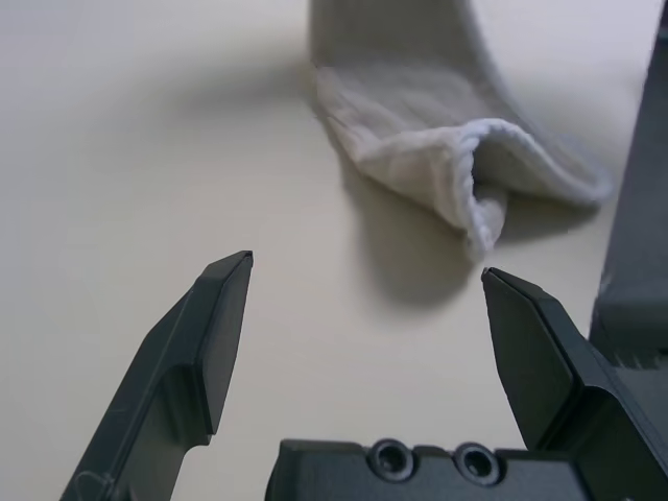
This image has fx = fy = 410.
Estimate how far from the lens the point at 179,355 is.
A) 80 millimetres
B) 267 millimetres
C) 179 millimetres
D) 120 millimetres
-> A)
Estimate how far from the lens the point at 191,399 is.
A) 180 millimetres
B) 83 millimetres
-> B)
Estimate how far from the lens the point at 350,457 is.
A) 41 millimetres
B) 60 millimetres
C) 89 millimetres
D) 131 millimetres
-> B)
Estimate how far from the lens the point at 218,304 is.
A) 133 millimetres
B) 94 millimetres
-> B)
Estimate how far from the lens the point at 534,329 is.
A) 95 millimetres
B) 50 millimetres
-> A)
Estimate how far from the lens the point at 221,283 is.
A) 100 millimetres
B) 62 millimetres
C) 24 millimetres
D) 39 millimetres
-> A)
